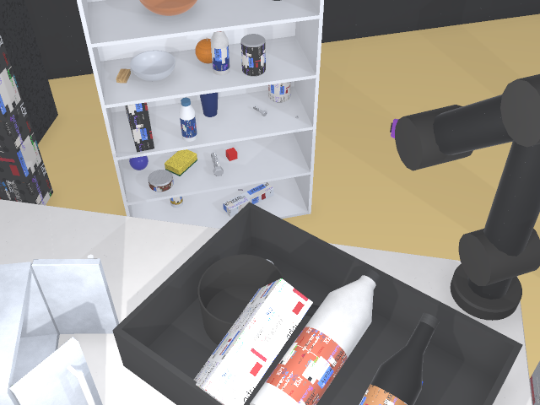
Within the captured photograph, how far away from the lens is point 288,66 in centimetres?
202.4

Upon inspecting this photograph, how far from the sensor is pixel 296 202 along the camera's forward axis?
2457 mm

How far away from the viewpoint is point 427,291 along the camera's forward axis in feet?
4.41

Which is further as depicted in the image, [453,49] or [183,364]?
[453,49]

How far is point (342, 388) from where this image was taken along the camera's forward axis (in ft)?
3.88

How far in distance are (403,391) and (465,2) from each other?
2805mm

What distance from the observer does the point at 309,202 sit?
2384mm

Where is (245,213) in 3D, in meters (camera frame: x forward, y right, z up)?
(1.349, -0.051, -0.024)

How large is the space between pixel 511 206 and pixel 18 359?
0.95m

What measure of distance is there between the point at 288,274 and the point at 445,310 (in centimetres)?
34.9

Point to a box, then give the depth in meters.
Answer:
[252,342], 0.985 meters

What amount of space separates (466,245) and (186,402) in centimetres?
60.6

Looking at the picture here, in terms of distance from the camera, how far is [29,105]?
2.61 meters

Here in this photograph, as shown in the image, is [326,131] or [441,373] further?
[326,131]

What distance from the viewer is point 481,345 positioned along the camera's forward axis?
3.813 ft

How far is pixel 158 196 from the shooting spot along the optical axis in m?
2.19

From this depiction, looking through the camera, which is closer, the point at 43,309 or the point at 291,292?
the point at 291,292

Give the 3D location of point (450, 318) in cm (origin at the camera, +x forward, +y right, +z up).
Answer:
(116.9, 33.1, -21.2)
